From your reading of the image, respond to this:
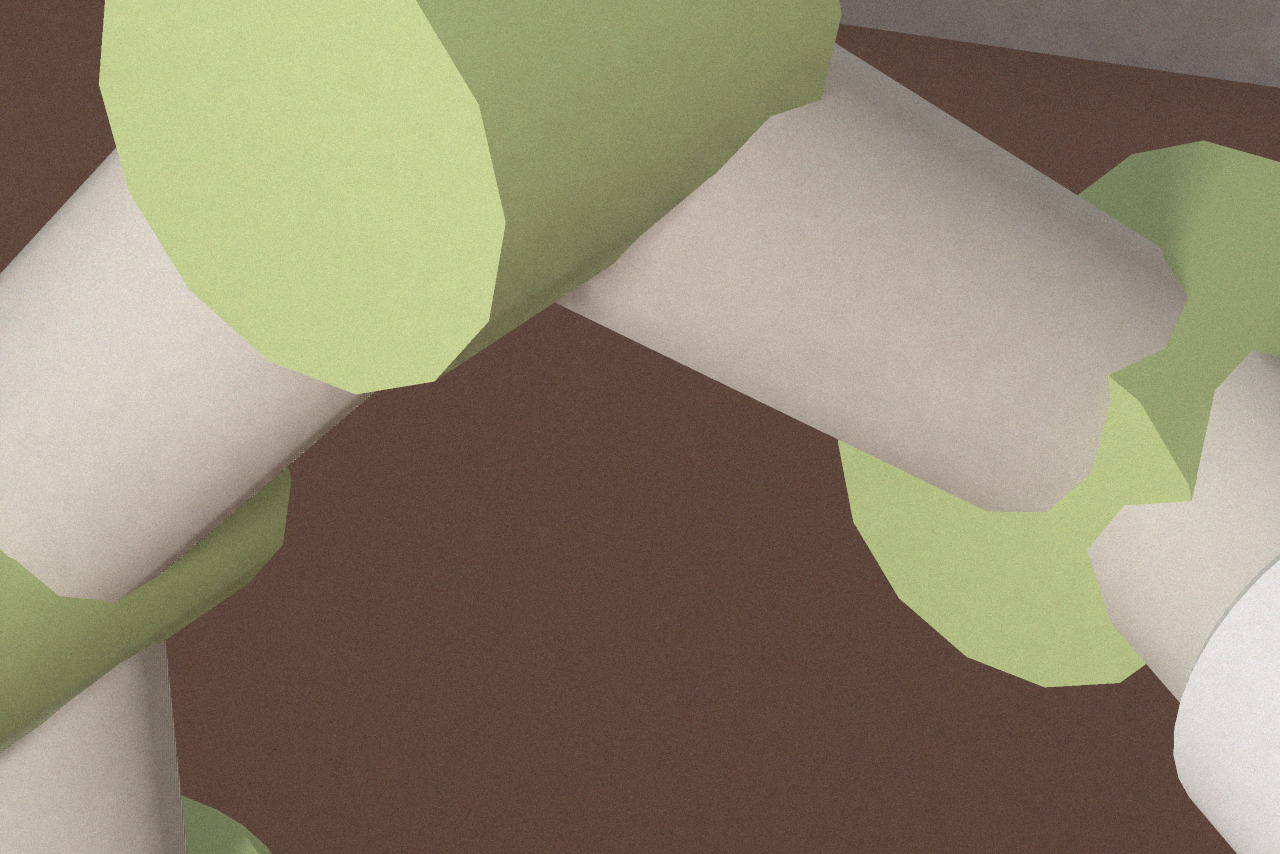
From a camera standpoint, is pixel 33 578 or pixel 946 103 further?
pixel 946 103

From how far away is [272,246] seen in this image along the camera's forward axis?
0.46 meters

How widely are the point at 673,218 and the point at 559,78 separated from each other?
46 mm

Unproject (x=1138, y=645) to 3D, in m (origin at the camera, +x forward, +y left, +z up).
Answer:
(0.568, -0.085, -0.037)

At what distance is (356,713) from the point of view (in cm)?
211.4

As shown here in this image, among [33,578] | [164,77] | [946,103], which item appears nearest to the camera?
[164,77]

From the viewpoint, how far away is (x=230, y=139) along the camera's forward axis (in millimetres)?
457

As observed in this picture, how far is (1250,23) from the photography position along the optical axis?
285.1 centimetres

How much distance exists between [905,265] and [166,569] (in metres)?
0.15

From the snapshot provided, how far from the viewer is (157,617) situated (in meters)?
0.60

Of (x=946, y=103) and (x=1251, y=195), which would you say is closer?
(x=1251, y=195)

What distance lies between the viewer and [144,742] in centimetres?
61.6

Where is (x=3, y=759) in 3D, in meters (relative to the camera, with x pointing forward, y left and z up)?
(0.598, 0.115, -0.060)

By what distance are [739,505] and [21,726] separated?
1.75 meters

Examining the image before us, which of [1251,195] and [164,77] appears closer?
[164,77]

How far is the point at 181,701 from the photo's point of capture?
2127mm

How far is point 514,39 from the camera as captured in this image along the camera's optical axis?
43.3cm

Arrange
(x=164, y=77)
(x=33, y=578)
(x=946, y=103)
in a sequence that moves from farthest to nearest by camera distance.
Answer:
(x=946, y=103), (x=33, y=578), (x=164, y=77)

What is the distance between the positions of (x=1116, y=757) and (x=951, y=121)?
1.58 meters

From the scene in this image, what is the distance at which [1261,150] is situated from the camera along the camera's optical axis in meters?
2.77

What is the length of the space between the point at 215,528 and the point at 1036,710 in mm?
1557

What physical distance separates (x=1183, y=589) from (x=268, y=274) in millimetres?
173

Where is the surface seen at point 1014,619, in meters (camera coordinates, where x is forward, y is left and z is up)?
(0.590, -0.067, -0.034)
